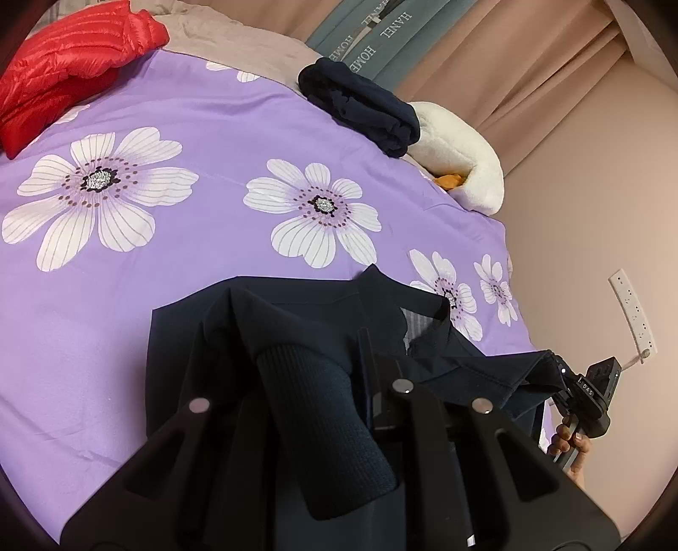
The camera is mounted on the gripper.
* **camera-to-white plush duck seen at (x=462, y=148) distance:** 0.666 m
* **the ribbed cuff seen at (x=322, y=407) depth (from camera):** 0.064 m
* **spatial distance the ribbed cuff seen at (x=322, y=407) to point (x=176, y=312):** 0.180 m
